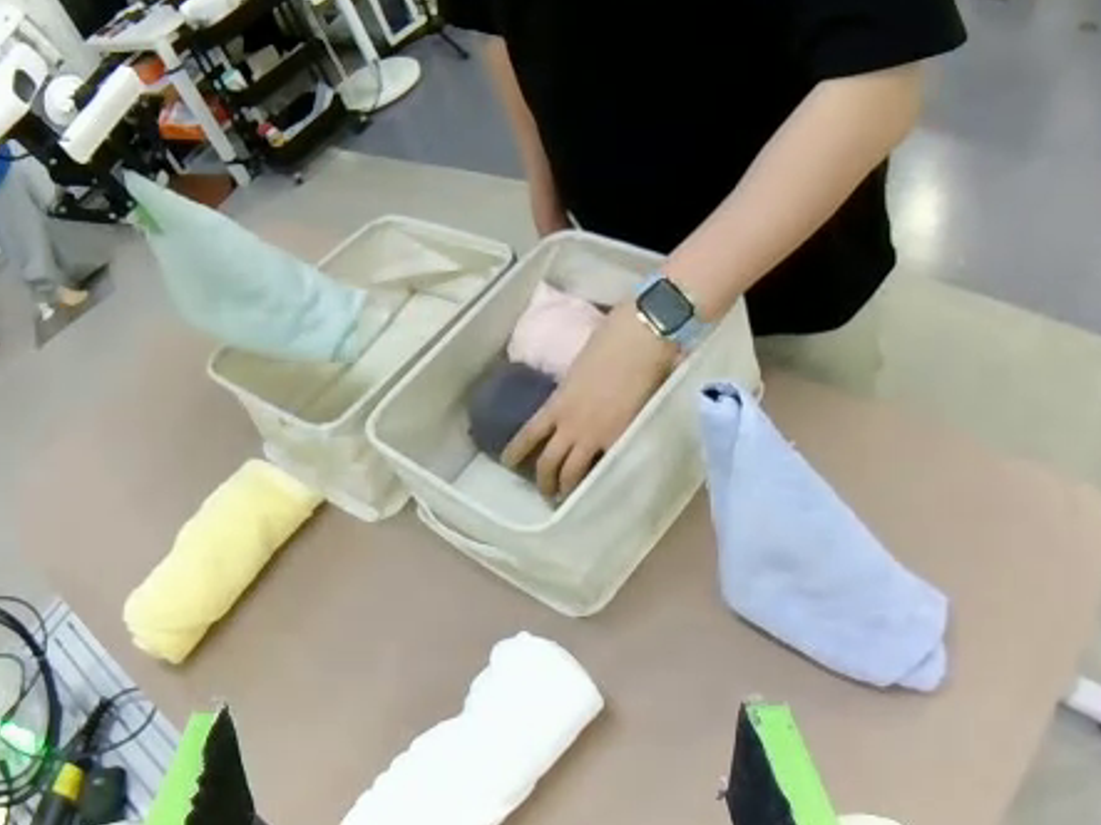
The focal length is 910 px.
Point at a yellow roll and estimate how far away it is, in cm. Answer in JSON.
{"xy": [257, 510], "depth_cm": 84.8}
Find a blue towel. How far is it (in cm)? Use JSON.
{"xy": [804, 572], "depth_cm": 59.7}
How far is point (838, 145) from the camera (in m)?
0.603
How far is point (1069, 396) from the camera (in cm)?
168.3
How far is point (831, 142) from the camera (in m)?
0.604
